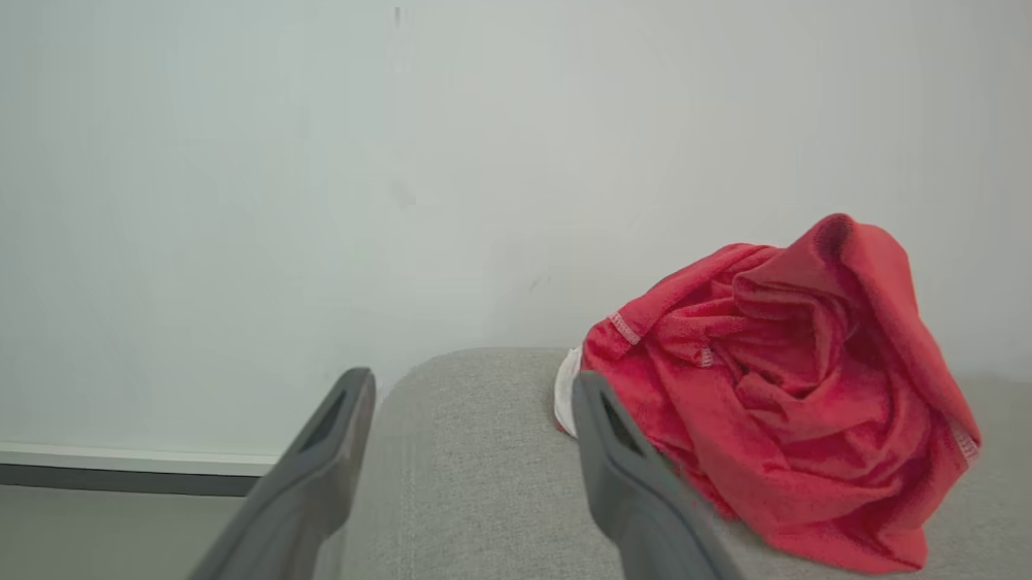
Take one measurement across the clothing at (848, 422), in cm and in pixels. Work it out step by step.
True span: about 17.1 cm
Opposite edges: (699, 260), (931, 512)
Span in the image = sqrt((931 - 699)^2 + (512 - 260)^2) = 343 px
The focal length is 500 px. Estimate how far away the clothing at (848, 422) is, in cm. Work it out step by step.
Distance from the camera = focal length * true span / span in the image = 500 * 17.1 / 343 = 24.9 cm
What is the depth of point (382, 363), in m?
0.611
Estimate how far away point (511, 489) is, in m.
0.294
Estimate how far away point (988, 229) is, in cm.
59.6
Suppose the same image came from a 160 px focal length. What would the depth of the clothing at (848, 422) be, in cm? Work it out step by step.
Distance from the camera = focal length * true span / span in the image = 160 * 17.1 / 343 = 8.0 cm
